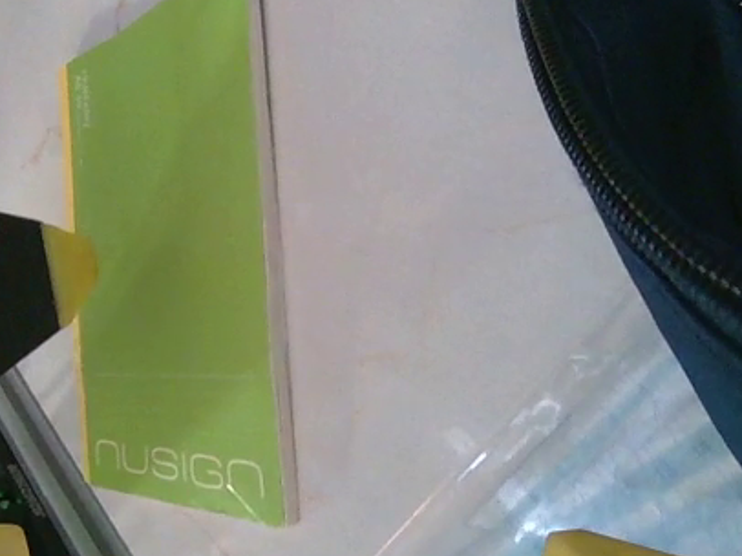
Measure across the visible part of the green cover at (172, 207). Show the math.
Actual size: about 21.4 cm
Opposite edges: (159, 4), (192, 506)
Apparent size = sqrt((192 - 159)^2 + (506 - 4)^2) = 503 px
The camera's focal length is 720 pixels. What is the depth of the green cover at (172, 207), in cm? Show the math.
Distance from the camera = focal length * actual size / apparent size = 720 * 21.4 / 503 = 30.6 cm
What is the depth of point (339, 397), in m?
0.239
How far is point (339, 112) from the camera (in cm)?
23.6
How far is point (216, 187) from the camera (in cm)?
28.1
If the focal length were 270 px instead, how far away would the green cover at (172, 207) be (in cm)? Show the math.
Distance from the camera = focal length * actual size / apparent size = 270 * 21.4 / 503 = 11.5 cm
